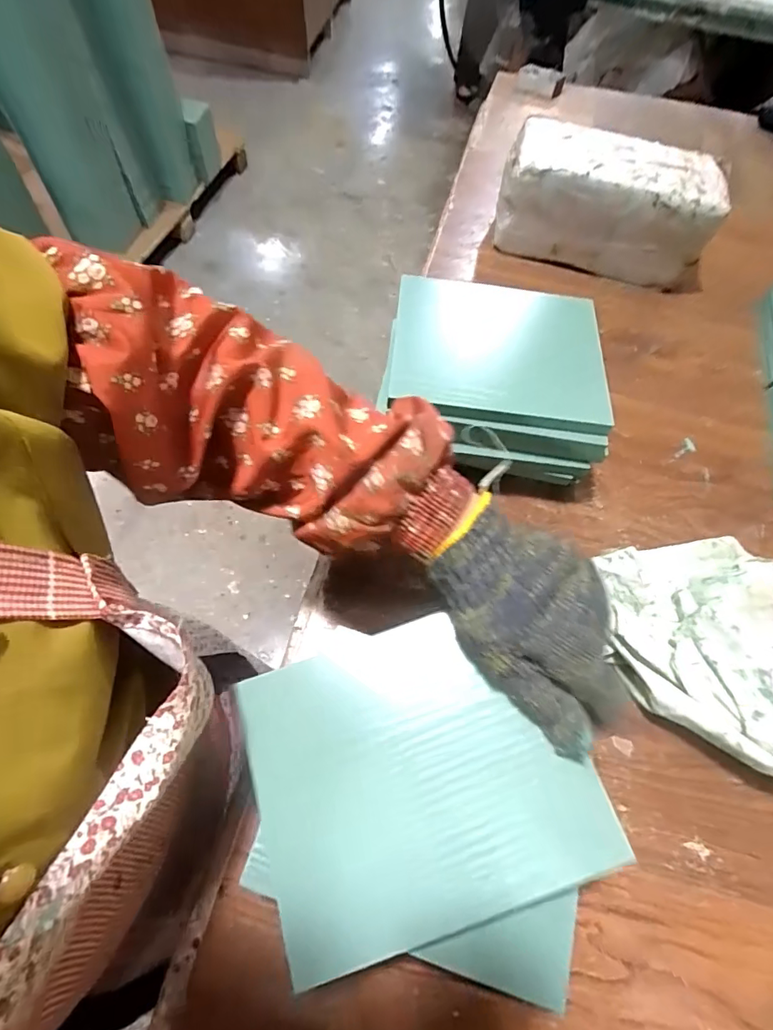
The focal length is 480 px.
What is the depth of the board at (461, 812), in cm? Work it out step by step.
Edge pixels: (441, 613), (441, 969)
True size ≈ 19.2 cm
Size in the image = 969 - 613 = 356 px
Distance from the camera = focal length * true size / size in the image = 480 * 19.2 / 356 = 25.9 cm
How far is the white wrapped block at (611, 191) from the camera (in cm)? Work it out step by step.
Edge pixels: (503, 170), (723, 221)
True size ≈ 24.9 cm
Size in the image = sqrt((723 - 503)^2 + (221 - 170)^2) = 226 px
Distance from the camera = focal length * true size / size in the image = 480 * 24.9 / 226 = 52.9 cm
